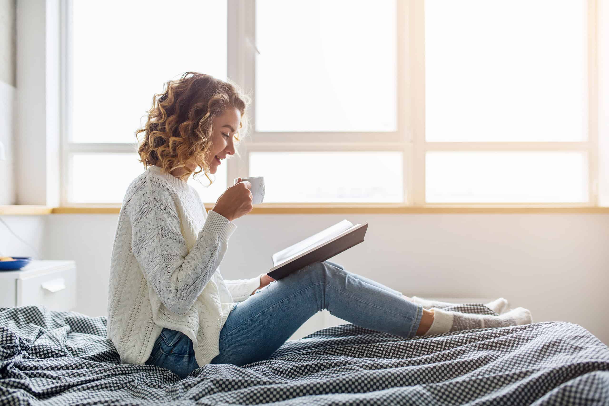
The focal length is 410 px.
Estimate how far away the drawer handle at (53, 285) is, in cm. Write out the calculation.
Opposite edges: (41, 287), (64, 281)
Actual size ≈ 9.8 cm
Size in pixels = sqrt((64 - 41)^2 + (287 - 281)^2) = 24 px
Depth = focal length * actual size / size in pixels = 410 * 9.8 / 24 = 167.4 cm
